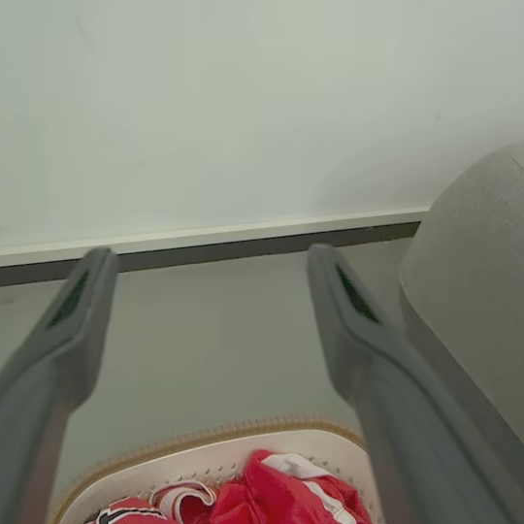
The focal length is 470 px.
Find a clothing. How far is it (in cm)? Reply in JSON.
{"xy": [288, 508], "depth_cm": 38.9}
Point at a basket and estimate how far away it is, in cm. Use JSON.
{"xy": [202, 457], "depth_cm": 42.0}
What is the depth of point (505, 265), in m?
0.491
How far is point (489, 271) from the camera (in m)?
0.508
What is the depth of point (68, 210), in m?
0.675
